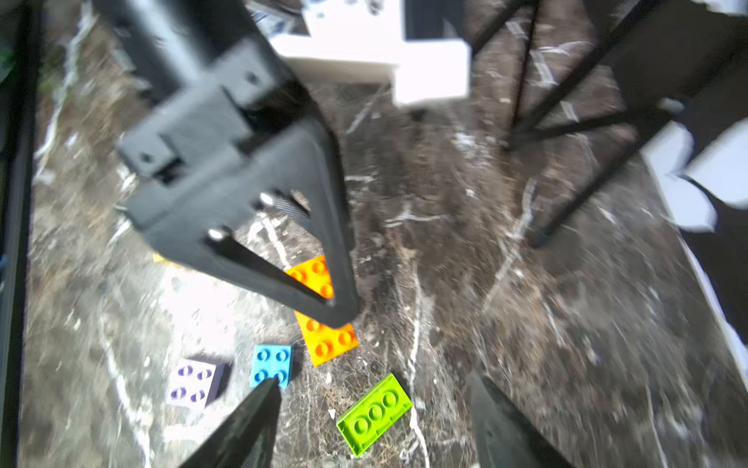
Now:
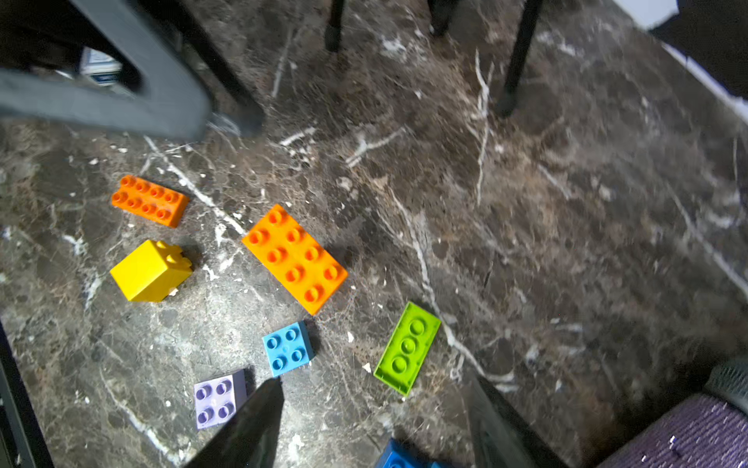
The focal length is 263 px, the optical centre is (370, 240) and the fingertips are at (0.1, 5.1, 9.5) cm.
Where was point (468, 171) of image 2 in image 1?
[486, 280]
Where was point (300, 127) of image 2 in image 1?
[360, 172]
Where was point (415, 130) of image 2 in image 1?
[455, 222]
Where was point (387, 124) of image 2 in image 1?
[433, 205]
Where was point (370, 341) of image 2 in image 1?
[344, 390]
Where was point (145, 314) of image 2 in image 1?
[160, 271]
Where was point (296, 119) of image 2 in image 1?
[360, 163]
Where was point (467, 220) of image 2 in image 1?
[468, 322]
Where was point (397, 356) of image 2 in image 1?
[362, 417]
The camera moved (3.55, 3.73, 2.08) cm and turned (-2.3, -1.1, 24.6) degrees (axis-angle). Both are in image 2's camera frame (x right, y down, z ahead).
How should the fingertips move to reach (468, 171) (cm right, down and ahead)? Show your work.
Match in image 1: (486, 280)
Lens distortion: small, but non-square pixels can throw off triangulation
Depth by eye ≈ 26.6 cm
Right of the camera ≈ 10.0 cm
Down from the camera ≈ -6.5 cm
Offset = (right, down, depth) − fingertips = (10.0, -6.5, 26.6) − (0.1, 5.1, 9.5) = (9.9, -11.6, 17.1) cm
Between the fingers? no
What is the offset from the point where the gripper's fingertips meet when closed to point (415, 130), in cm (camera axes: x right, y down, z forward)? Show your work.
Match in image 1: (455, 222)
Lens distortion: small, but non-square pixels can throw off triangulation
Depth by eye ≈ 27.6 cm
Right of the camera ≈ 4.8 cm
Down from the camera ≈ -10.8 cm
Offset = (right, down, depth) − fingertips = (4.8, -10.8, 27.6) − (0.1, 5.1, 9.5) = (4.7, -15.9, 18.1) cm
Between the fingers? no
